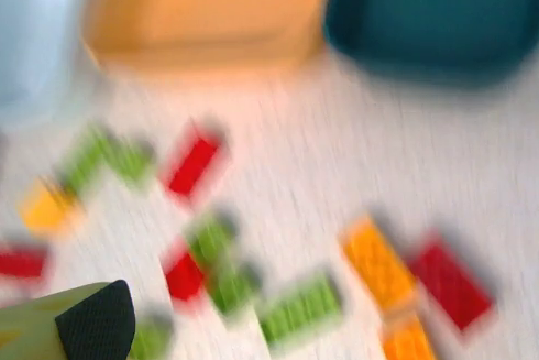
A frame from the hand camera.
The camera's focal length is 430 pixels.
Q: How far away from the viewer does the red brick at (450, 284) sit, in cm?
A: 29 cm.
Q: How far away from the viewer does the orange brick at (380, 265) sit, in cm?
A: 31 cm.
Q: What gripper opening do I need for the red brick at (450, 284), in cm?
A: 3 cm.
